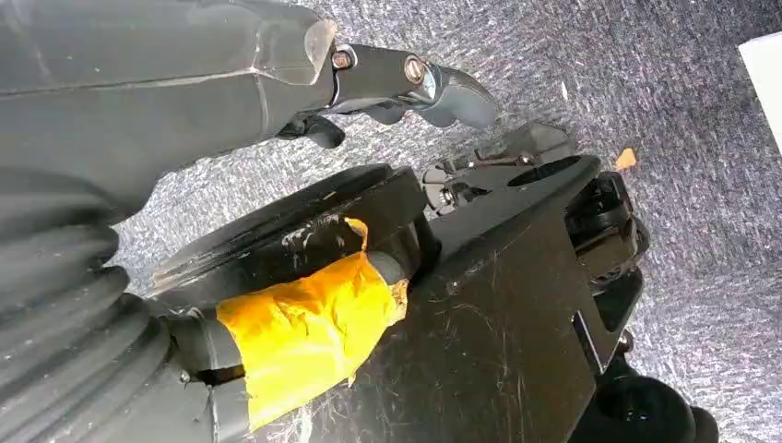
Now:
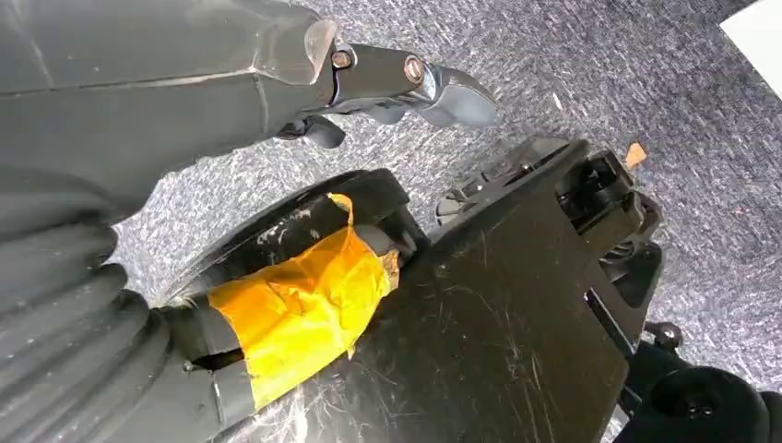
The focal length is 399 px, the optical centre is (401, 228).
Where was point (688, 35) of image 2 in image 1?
[706, 50]
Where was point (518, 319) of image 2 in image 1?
[513, 339]
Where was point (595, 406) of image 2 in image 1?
[563, 422]
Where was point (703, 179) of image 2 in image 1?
[681, 195]
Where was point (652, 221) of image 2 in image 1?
[641, 248]
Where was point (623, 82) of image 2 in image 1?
[632, 85]
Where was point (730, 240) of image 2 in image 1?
[691, 255]
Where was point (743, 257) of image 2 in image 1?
[697, 272]
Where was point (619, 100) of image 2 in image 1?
[624, 102]
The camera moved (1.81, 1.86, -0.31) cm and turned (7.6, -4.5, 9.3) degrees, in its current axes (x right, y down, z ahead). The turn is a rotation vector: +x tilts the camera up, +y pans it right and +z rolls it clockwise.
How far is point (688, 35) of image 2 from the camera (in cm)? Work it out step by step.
Same point in image 1: (706, 50)
Lens distortion: small
With the camera's turn undone = (706, 50) rotated by (-7.6, 4.5, -9.3) degrees = (709, 53)
Shift in x = 709 − 688 = 21 px
Pixels from centre = 709 − 401 = 308 px
Depth = (focal length × move right − pixels from centre × move ahead) ÷ shift = (399 × 1.81 − 308 × (-0.31)) ÷ 21 = (722.19 − (-95.48)) ÷ 21 = 817.67 ÷ 21 = 38.9 cm
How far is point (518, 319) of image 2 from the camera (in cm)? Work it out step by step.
Same point in image 1: (513, 339)
Lens distortion: small
With the camera's turn undone = (513, 339) rotated by (-7.6, 4.5, -9.3) degrees = (576, 378)
Shift in y = 378 − 319 = 59 px
Pixels from centre = 378 − 228 = 150 px
Depth = (focal length × move down − pixels from centre × move ahead) ÷ shift = (399 × 1.86 − 150 × (-0.31)) ÷ 59 = (742.14 − (-46.5)) ÷ 59 = 788.64 ÷ 59 = 13.4 cm
